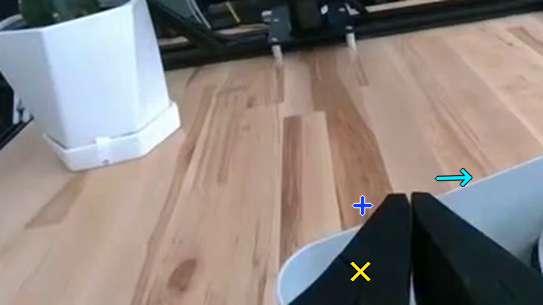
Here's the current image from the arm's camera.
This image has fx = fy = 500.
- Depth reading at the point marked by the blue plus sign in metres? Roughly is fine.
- 0.37 metres
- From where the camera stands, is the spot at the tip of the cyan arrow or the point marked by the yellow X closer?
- the point marked by the yellow X
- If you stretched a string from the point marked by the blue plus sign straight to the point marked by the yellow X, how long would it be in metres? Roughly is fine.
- 0.31 metres
